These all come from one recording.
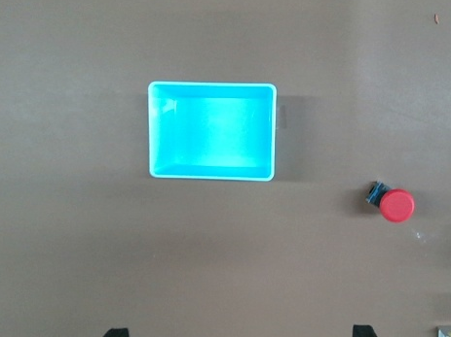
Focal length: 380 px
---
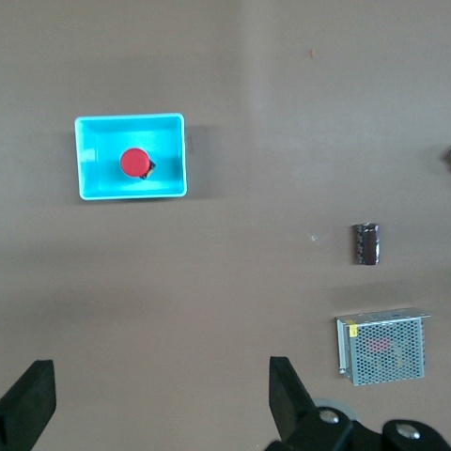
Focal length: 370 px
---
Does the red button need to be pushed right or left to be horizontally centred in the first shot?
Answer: Left.
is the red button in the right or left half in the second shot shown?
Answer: Left.
